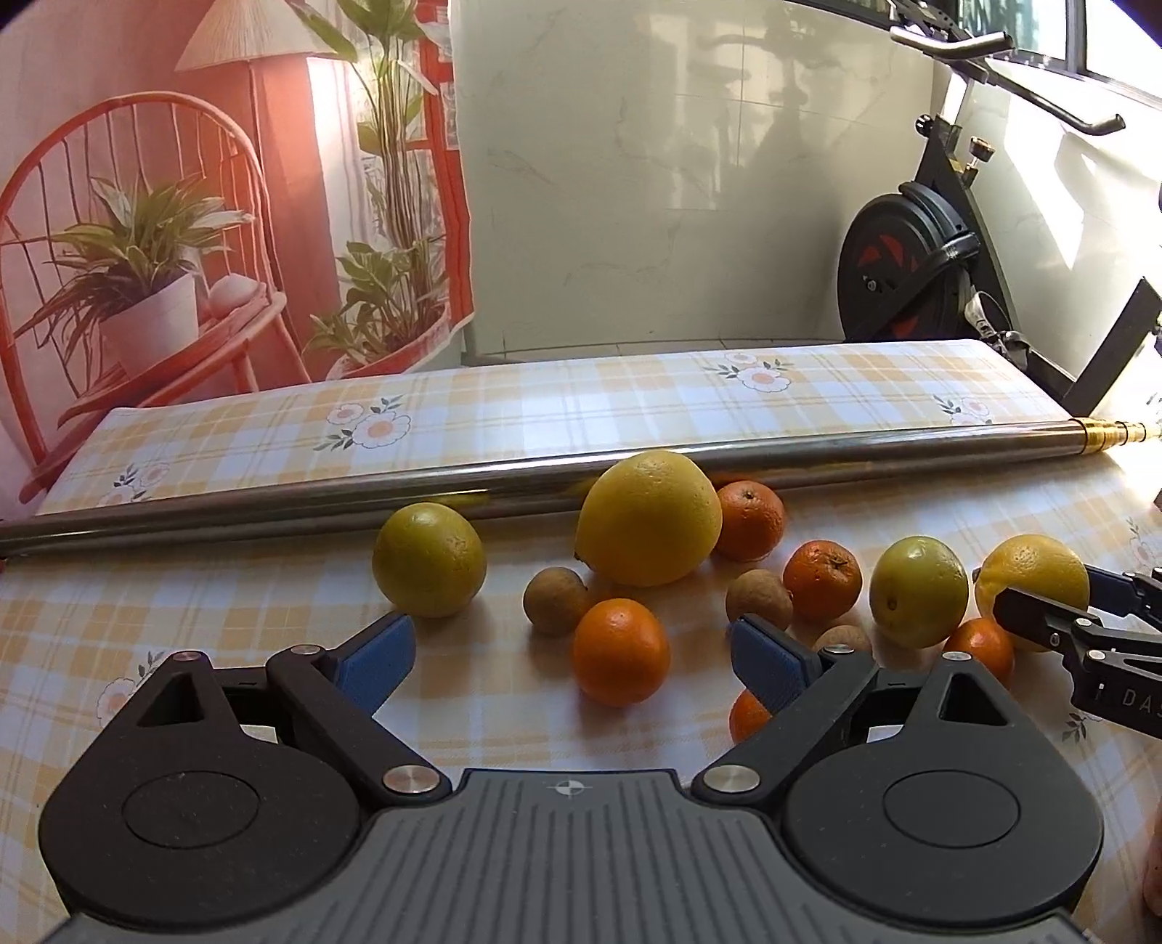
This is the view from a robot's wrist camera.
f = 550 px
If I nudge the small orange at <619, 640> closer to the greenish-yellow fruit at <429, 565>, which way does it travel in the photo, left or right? left
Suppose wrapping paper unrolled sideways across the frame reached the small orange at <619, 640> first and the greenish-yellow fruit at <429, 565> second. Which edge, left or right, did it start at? right
